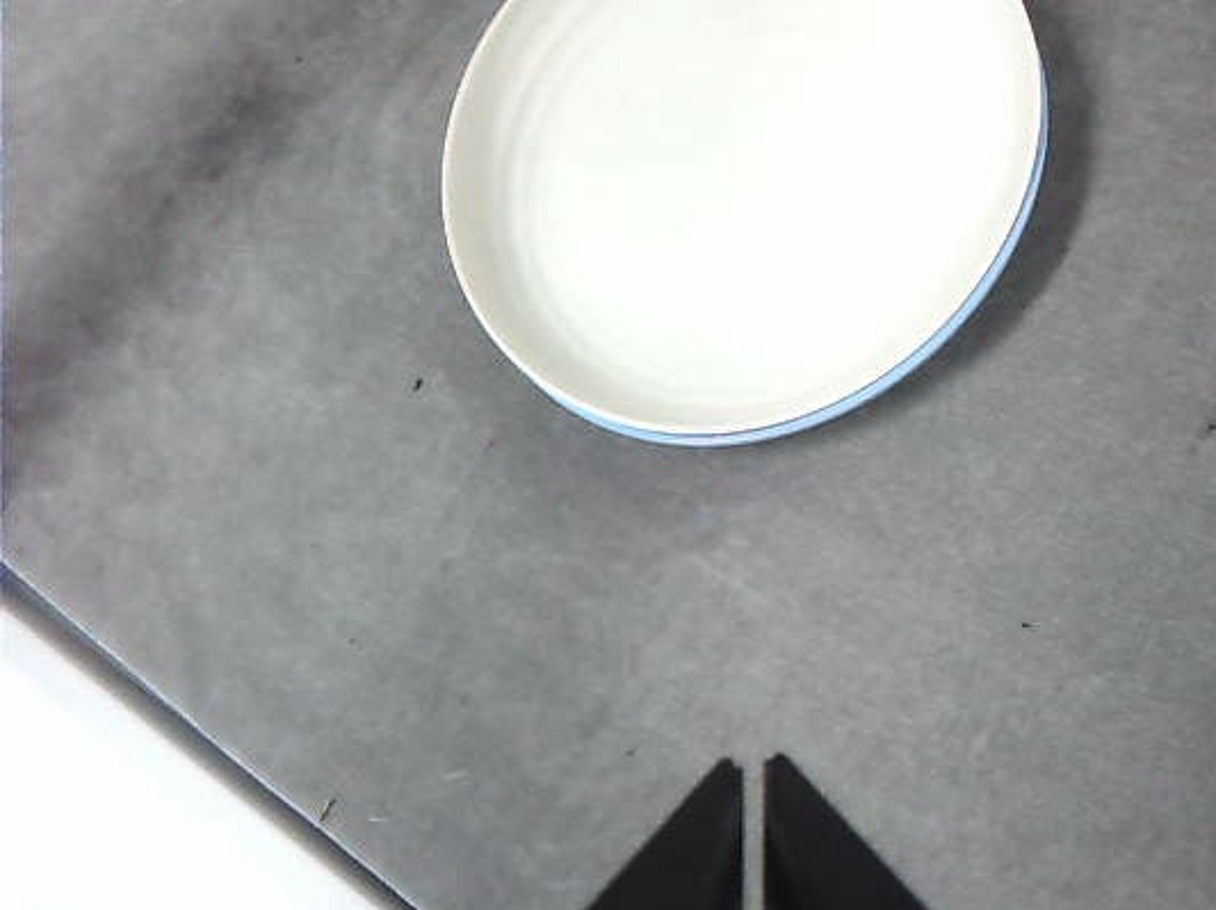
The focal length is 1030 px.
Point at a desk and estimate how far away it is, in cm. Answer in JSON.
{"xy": [1187, 683], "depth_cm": 28.5}
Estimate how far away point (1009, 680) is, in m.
0.299
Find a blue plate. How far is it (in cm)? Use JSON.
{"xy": [970, 309], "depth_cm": 30.4}
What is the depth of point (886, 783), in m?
0.304
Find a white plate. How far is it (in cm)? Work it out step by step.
Position in the image: (744, 201)
Edge pixels: (443, 223), (1025, 223)
Size in pixels = 1025 - 443 = 582 px
True size ~ 19.8 cm
Distance = focal length * true size / size in pixels = 1030 * 19.8 / 582 = 35.0 cm
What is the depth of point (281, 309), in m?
0.422
